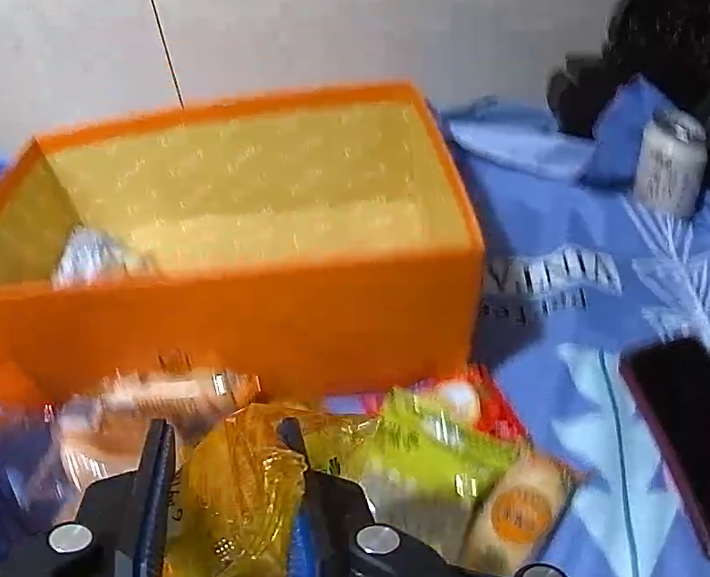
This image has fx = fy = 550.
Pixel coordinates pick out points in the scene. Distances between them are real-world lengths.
1. Next, the distance between the spot at column 380, row 191 and the spot at column 287, row 147. No need to be exact.
Somewhere around 4 inches.
2. How far off is the drink can from whoever took this picture? No need to be exact. Write none for anything that's not in the picture.
16 inches or so.
3. I'd like the distance from the camera to the orange box at column 222, row 331. No need to be exact. Write none for anything that's not in the picture.
Roughly 11 inches from the viewpoint.
4. How far is the spot at column 478, row 246 located from the spot at column 366, row 6? No need to be exact.
It comes to 13 inches.
